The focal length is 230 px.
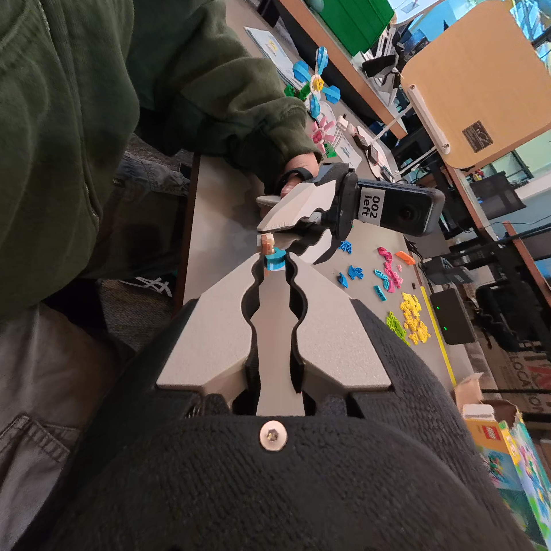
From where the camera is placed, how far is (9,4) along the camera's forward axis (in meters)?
0.10

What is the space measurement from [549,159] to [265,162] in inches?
269.72

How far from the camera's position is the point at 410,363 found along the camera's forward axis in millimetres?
70

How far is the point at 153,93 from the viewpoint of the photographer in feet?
0.90

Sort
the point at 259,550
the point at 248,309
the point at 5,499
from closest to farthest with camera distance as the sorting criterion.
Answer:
1. the point at 259,550
2. the point at 248,309
3. the point at 5,499

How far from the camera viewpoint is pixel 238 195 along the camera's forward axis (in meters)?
0.30

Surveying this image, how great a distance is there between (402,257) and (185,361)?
1.999ft

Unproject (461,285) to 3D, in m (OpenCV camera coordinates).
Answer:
(2.077, 0.110, 2.580)

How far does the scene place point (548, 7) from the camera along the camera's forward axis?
327.0 centimetres

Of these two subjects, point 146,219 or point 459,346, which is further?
point 459,346

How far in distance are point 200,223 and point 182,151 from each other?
0.89 m

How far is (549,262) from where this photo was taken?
2.71 meters

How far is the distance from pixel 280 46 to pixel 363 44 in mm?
320

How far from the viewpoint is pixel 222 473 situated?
4.5 cm

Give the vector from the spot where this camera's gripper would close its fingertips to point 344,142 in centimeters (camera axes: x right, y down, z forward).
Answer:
(18.6, -34.3, 46.7)

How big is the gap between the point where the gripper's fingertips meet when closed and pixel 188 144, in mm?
225

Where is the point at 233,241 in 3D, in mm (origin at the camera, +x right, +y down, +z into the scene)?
(-48, -39, 264)

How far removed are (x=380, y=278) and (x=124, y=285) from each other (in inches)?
31.25

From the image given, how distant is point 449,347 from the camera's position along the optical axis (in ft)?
1.83

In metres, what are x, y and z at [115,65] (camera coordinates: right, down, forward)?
(-0.120, -0.157, 0.173)

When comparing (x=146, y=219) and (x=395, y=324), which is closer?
(x=146, y=219)

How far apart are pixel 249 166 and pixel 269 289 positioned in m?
0.16

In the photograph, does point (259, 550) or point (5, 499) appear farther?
point (5, 499)

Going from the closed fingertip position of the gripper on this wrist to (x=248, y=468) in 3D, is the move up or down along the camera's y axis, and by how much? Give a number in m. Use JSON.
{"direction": "down", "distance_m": 0.051}

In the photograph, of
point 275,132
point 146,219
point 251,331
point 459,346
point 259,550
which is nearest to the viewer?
point 259,550

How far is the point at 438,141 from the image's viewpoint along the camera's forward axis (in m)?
0.63

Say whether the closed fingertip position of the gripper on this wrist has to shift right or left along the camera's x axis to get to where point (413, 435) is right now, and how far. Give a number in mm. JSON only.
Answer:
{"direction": "right", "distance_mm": 32}
